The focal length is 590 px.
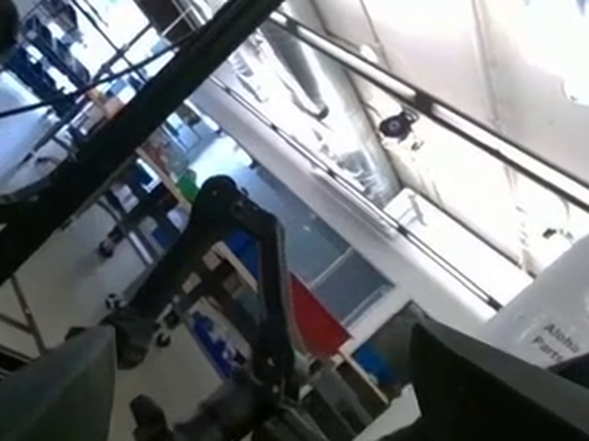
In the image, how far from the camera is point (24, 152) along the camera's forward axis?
13.775 ft

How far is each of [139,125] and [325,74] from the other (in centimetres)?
485.7

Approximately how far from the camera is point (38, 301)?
313.8 cm

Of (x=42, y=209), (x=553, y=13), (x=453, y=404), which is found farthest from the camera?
(x=553, y=13)

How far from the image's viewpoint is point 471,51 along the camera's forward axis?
159.32 inches

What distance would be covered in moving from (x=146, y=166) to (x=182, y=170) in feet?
0.981

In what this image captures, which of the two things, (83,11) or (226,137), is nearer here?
(83,11)

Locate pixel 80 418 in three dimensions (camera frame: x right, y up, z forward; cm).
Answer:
(-3.1, -2.9, 8.1)

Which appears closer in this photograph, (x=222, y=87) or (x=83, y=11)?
(x=83, y=11)

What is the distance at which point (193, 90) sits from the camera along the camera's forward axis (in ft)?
2.061

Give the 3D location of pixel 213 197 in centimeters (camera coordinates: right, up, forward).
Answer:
(-10.6, 3.0, 74.8)

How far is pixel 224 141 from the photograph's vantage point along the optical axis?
5.218 metres

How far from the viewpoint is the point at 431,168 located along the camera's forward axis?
5412mm

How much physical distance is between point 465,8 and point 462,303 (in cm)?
248.8

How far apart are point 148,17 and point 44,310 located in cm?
275.0

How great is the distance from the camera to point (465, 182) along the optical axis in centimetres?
518.6

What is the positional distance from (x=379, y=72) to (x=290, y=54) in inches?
75.30

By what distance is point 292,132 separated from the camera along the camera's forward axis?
5.385 metres

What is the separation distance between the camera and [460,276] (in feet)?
17.326

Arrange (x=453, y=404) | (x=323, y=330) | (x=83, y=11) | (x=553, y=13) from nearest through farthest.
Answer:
(x=453, y=404)
(x=553, y=13)
(x=323, y=330)
(x=83, y=11)

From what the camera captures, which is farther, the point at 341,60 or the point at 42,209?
the point at 341,60

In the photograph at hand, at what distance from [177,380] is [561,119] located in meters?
2.919

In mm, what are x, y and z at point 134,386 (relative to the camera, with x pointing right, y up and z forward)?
(-931, -962, 3260)
